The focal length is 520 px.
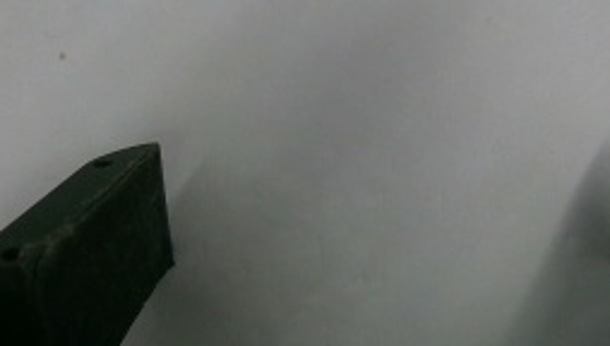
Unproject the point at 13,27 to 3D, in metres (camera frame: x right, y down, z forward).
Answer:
(-0.062, -0.031, 0.115)

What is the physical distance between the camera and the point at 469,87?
4.09 inches

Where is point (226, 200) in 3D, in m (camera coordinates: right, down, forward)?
(-0.015, 0.005, 0.104)

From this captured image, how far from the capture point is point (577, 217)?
0.097m

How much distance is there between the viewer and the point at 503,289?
0.096 meters

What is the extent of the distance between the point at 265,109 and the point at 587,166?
0.214 ft

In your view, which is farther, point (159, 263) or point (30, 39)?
point (30, 39)

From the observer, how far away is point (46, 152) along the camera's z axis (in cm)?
10.8

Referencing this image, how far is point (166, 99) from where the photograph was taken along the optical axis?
0.356 feet

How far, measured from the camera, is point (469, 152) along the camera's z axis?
0.101 meters

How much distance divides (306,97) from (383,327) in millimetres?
47

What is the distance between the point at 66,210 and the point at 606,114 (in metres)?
0.098

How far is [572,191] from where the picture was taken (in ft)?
0.322

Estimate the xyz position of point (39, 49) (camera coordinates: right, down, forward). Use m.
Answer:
(-0.056, -0.026, 0.113)

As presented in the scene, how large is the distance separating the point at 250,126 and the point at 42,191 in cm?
4.2

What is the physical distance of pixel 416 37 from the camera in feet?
0.351

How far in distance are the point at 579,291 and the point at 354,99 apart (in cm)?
5.6

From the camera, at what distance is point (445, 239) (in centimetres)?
9.9
